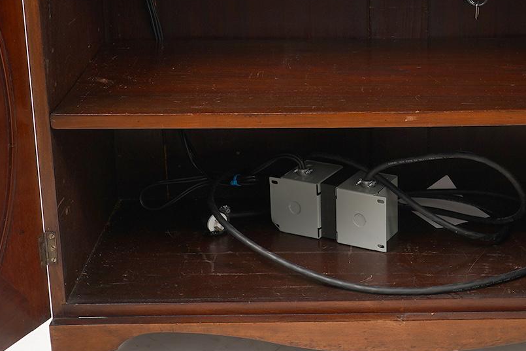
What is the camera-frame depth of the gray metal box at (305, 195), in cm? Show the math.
Edge pixels: (307, 160), (307, 237)
Real size parallel to the image plane ≈ 13.8 cm
Size in the image = 237 - 160 = 77 px
Focal length ≈ 1080 px
Depth = focal length × real size / size in the image = 1080 × 13.8 / 77 = 193.6 cm
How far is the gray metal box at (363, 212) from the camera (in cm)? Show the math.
Edge pixels: (359, 173), (359, 248)
Real size parallel to the image plane ≈ 13.2 cm
Size in the image = 248 - 173 = 75 px
Depth = focal length × real size / size in the image = 1080 × 13.2 / 75 = 190.1 cm
